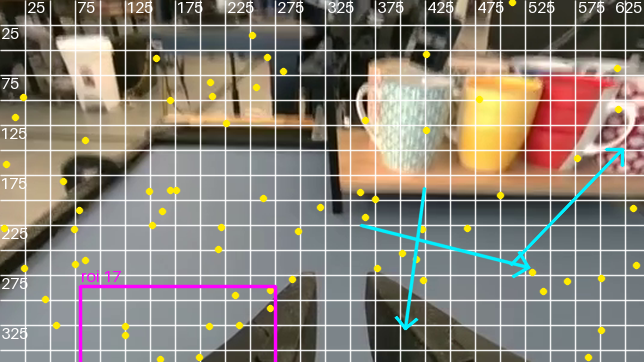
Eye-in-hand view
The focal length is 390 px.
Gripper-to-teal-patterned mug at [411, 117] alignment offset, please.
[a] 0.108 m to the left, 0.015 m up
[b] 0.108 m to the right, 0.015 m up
[b]
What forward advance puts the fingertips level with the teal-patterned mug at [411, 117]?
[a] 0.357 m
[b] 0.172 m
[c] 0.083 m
[a]
